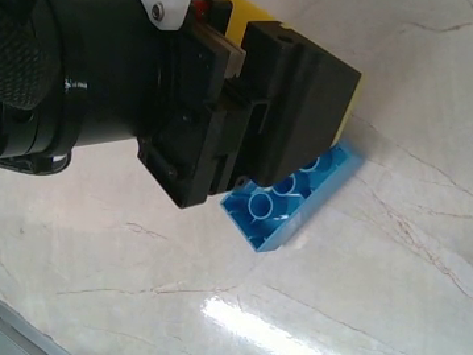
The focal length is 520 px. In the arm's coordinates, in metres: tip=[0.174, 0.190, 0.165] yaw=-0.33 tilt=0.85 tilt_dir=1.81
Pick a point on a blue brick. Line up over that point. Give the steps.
Blue brick: at (268, 214)
Going straight down, the gripper lands at: (416, 275)
Offset right in the picture: about -0.060 m
Offset up in the picture: about 0.028 m
Picture right, in the arm's axes = (cos(yaw), sin(yaw)) = (cos(-0.33), sin(-0.33)) = (0.946, -0.324)
Picture up, in the arm's axes = (-sin(yaw), cos(yaw)) = (0.324, 0.946)
Move = offset right * picture right + offset up * picture up = -0.060 * (0.946, -0.324) + 0.028 * (0.324, 0.946) = (-0.048, 0.046) m
Target = tip + move = (0.174, 0.190) + (-0.048, 0.046) = (0.126, 0.236) m
Distance to move = sqrt((-0.048)^2 + 0.046^2) = 0.066 m
Lined up already (within 0.02 m)? 0.066 >= 0.02, so no
